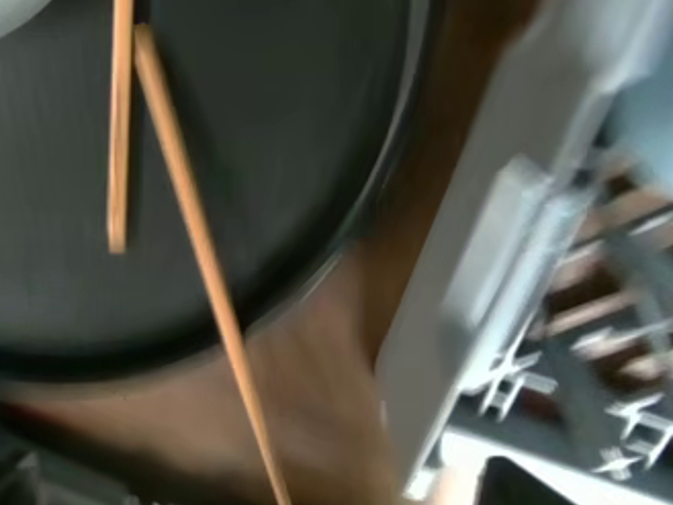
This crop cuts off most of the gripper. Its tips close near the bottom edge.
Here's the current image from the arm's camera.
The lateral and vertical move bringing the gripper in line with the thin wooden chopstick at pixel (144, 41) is 1.9 inches left and 1.2 inches up.
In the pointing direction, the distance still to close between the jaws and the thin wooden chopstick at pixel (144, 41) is 8.9 inches.
